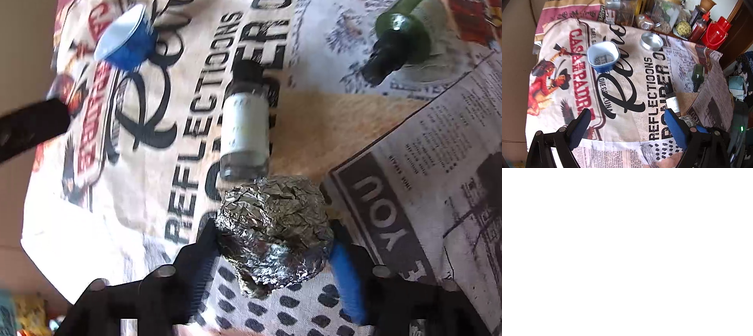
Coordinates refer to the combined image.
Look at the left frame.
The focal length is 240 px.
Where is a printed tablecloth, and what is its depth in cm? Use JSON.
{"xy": [472, 150], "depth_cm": 11.0}
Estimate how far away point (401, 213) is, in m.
0.114
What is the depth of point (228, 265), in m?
0.130
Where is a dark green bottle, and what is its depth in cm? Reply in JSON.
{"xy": [402, 29], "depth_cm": 10.7}
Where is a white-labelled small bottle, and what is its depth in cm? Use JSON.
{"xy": [245, 127], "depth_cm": 12.3}
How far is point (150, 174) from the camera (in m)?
0.163
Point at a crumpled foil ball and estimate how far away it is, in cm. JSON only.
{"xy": [274, 220], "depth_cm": 9.8}
